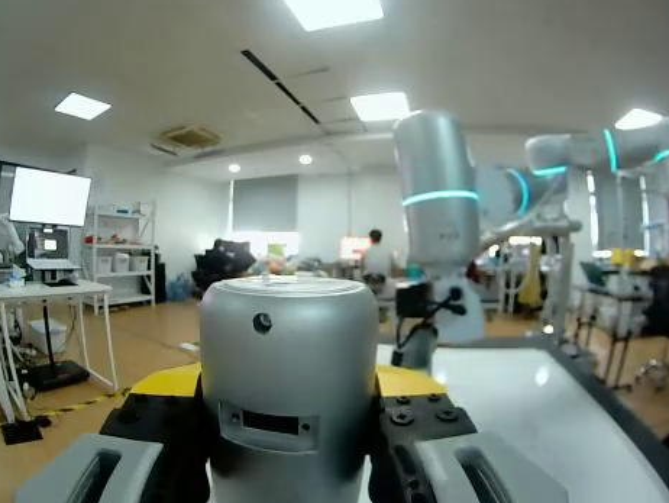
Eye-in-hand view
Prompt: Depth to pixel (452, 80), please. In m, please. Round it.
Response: Depth: 2.54m.

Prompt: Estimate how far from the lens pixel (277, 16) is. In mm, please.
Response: Maybe 1686mm.

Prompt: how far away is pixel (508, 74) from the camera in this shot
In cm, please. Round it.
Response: That's 225cm.

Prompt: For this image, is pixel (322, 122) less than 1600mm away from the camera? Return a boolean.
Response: false

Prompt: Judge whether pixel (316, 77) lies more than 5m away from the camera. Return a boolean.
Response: false

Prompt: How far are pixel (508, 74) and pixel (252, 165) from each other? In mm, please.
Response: Roughly 4242mm.

